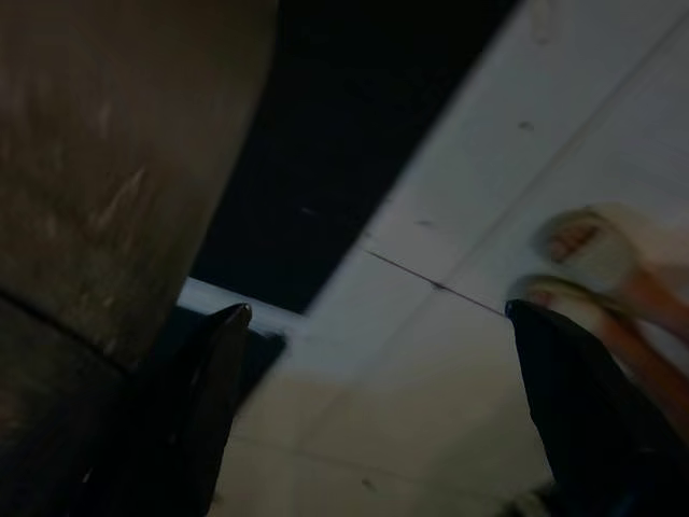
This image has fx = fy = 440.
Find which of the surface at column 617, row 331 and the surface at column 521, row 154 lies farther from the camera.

the surface at column 617, row 331

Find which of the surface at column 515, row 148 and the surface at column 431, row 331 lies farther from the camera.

the surface at column 431, row 331

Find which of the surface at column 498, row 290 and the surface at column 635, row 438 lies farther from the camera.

the surface at column 498, row 290

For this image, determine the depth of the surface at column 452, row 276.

about 80.5 centimeters

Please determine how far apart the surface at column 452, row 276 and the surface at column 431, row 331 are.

about 13.8 centimeters

